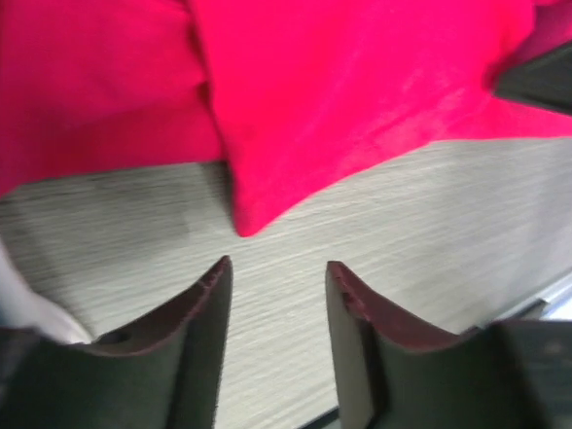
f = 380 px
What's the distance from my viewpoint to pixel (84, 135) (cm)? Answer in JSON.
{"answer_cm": 11.7}
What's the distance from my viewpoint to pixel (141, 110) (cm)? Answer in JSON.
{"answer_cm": 12.3}
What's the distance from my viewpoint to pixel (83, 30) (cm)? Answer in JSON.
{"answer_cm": 9.8}
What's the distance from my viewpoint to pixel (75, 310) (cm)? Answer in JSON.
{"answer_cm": 14.4}
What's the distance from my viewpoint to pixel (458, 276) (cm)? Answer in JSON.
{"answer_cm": 33.3}
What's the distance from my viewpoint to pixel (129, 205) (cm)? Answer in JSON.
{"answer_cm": 13.9}
